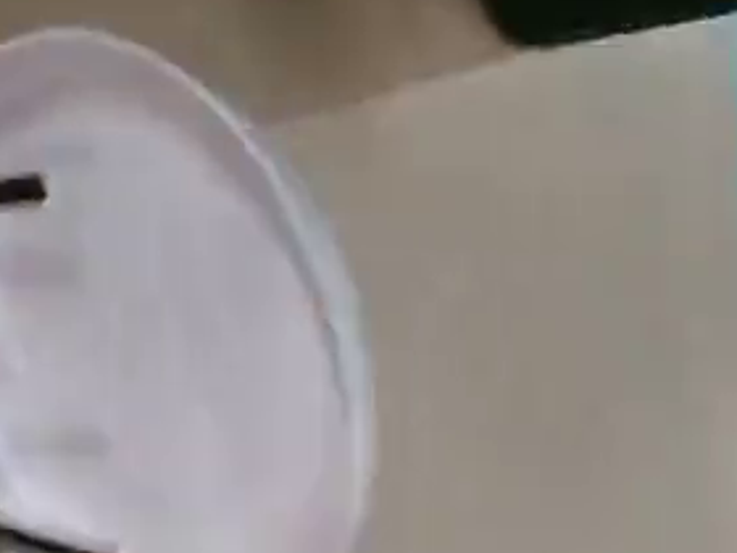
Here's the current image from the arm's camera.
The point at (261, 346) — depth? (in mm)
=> I'd estimate 249 mm.
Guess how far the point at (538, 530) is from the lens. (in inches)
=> That's 24.5 in.
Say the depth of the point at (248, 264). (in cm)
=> I'd say 24.5 cm.
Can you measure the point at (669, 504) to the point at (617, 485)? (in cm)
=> The distance is about 8.0 cm.
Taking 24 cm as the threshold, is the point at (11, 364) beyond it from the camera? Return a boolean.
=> True
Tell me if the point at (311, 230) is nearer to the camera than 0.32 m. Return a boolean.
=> True
